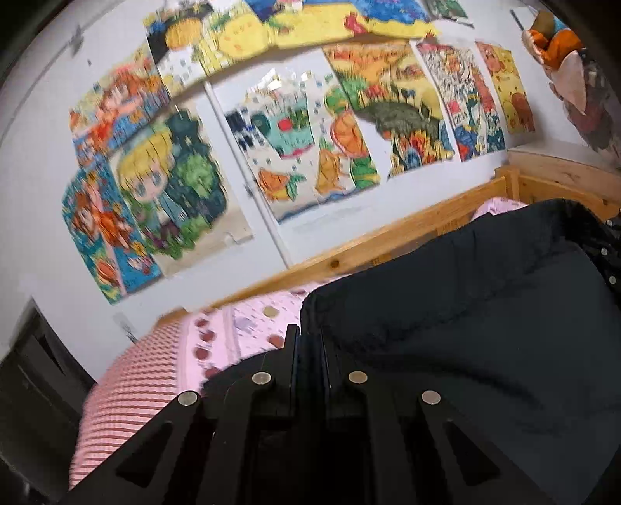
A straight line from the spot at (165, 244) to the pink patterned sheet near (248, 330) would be 36.8cm long.
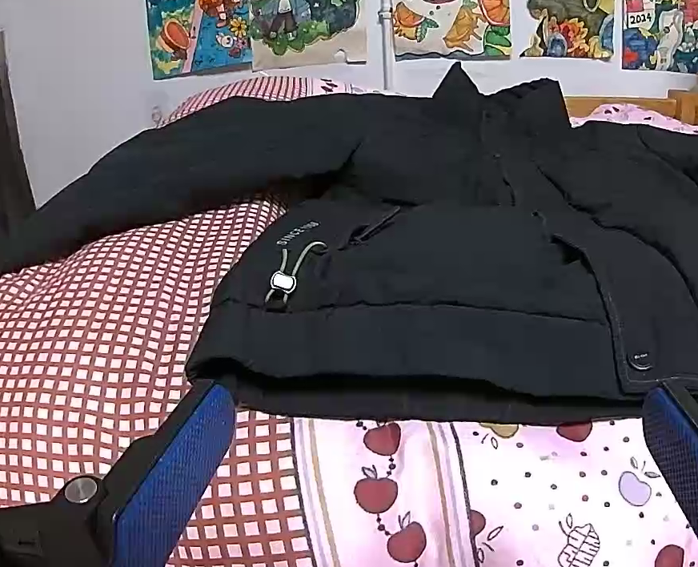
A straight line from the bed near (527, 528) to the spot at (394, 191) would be 34.8cm long.
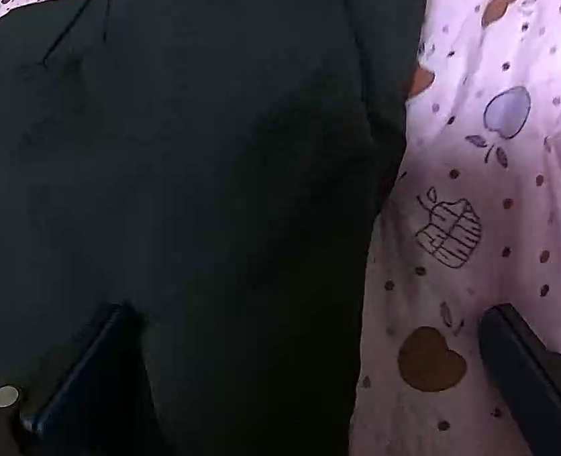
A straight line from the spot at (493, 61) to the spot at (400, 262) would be 6.8cm long.
